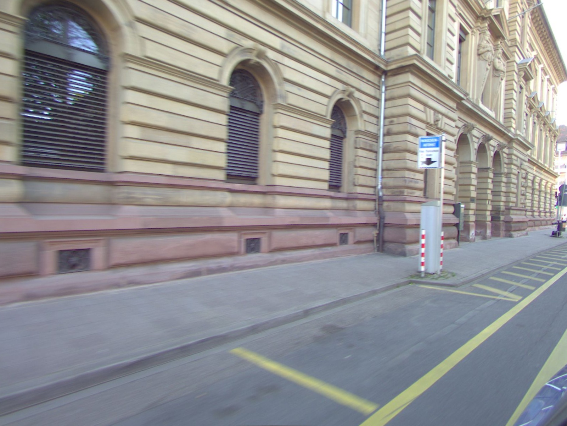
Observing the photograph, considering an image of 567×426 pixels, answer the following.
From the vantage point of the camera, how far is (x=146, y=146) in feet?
18.8

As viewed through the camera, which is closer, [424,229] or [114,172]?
[114,172]

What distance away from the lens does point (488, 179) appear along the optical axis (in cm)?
1831

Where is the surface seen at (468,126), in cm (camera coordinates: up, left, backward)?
(357, -790, -1524)

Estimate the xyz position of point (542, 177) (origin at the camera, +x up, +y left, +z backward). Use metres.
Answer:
(3.07, -23.26, -32.23)

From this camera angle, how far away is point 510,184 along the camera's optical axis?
20.9 m

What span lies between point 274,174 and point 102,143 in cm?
368

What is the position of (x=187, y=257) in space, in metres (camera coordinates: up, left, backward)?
(-0.77, 1.72, -6.30)

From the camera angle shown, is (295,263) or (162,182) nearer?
(162,182)

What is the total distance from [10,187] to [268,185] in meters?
4.96

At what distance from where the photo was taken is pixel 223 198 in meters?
6.87

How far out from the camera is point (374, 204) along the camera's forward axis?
11.1 meters

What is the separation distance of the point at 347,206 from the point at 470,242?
7695 mm

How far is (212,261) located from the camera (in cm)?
662

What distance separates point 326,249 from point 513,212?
55.4ft

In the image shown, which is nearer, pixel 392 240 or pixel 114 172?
pixel 114 172

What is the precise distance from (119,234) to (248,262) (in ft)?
8.61

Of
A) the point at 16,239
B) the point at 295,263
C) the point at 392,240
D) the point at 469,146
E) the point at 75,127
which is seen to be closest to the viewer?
the point at 16,239

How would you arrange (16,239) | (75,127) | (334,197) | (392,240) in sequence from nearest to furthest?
(16,239) < (75,127) < (334,197) < (392,240)

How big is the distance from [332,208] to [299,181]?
6.52 ft

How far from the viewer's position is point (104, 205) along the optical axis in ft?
18.4

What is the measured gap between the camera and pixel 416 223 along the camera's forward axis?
1114 centimetres

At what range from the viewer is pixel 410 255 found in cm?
1052
